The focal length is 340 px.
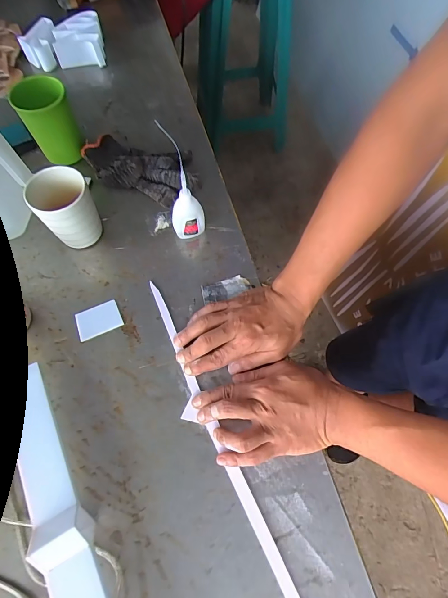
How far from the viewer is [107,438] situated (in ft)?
1.245

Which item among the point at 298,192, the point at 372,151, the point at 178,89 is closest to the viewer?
the point at 372,151

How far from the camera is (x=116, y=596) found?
0.322 m

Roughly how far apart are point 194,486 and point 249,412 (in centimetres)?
10.2

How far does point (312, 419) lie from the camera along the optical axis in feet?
1.170

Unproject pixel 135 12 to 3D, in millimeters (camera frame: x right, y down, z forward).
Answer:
(-208, -673, 795)

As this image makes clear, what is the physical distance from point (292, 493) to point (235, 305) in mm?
214

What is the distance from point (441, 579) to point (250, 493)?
1.007 meters

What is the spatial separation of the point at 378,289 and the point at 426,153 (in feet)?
2.771

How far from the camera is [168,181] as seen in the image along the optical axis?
51.9 cm

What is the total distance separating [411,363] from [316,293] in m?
0.273

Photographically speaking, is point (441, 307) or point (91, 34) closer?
point (441, 307)

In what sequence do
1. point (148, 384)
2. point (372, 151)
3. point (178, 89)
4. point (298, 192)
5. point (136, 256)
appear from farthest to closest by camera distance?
point (298, 192) > point (178, 89) > point (136, 256) > point (148, 384) > point (372, 151)

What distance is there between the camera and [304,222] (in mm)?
1387

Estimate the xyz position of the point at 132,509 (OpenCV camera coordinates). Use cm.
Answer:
(-9.5, 21.9, 35.3)

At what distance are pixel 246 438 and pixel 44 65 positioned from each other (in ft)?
2.583

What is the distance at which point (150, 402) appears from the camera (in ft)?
1.300

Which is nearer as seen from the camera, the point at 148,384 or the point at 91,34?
the point at 148,384

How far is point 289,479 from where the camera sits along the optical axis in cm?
36.5

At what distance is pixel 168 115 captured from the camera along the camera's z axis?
61.4 cm

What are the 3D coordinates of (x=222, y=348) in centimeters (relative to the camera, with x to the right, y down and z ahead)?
(-0.2, 5.7, 39.5)

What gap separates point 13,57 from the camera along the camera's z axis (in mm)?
690
